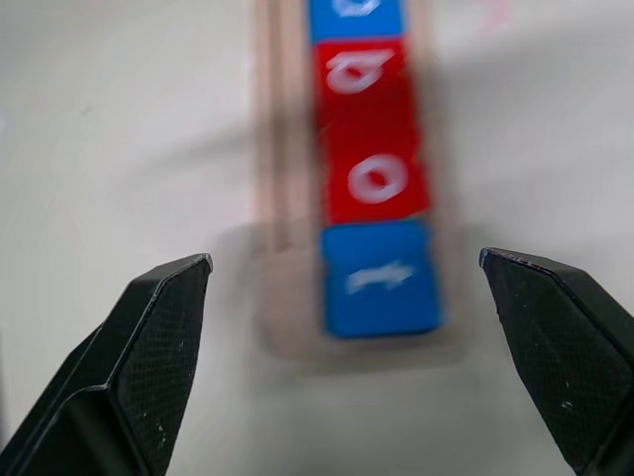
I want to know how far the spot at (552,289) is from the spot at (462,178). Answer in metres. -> approx. 0.066 metres
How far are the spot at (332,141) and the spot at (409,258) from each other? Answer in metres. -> approx. 0.044 metres
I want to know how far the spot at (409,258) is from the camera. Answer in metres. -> approx. 0.108 metres
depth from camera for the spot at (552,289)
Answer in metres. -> approx. 0.073 metres
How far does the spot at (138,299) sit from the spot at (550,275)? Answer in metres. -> approx. 0.077 metres
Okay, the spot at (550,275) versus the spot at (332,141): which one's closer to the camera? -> the spot at (550,275)
